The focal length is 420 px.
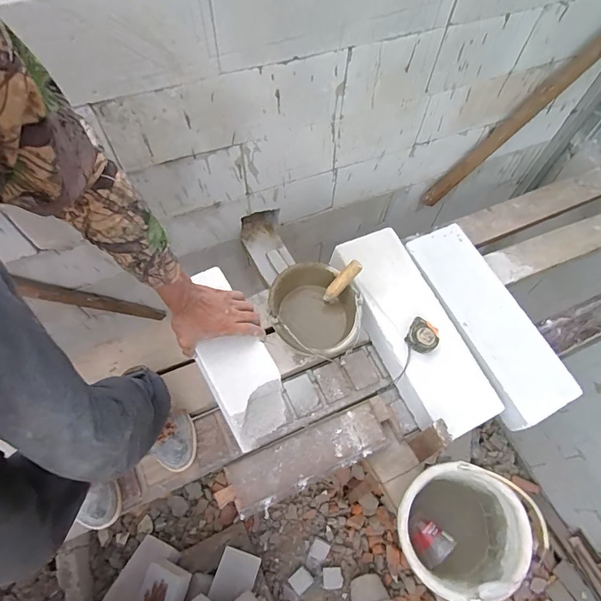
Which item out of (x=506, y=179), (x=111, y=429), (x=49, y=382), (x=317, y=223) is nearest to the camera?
(x=49, y=382)

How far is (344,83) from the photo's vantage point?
3.635 feet

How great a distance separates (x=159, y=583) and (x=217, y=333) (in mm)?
2184

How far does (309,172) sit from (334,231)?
42.8 cm

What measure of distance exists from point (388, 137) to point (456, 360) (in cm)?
75.9

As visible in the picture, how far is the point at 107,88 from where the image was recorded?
888 mm

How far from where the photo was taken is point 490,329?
115.1 centimetres

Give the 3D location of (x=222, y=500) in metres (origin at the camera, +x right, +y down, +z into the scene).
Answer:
(-0.191, 0.493, 1.028)

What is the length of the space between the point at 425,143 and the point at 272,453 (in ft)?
3.789

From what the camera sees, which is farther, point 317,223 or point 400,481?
point 317,223

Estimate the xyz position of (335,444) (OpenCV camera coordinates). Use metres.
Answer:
(0.093, 0.379, 1.086)

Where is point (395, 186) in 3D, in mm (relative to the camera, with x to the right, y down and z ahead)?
(374, -448, 1626)

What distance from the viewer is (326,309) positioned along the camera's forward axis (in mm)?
1168

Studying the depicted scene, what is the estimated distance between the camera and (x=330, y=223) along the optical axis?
1712mm

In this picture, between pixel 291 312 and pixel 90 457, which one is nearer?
pixel 90 457

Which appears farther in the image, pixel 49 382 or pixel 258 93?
pixel 258 93

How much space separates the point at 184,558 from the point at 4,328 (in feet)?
8.050

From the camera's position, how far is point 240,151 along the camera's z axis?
1.168 meters

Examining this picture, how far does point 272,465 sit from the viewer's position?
3.474 ft

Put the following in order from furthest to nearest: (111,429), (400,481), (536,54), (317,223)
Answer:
(317,223)
(536,54)
(400,481)
(111,429)

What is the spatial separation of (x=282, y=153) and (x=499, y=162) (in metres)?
1.088

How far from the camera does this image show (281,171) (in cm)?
129.7

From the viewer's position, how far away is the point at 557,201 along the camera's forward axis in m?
1.531
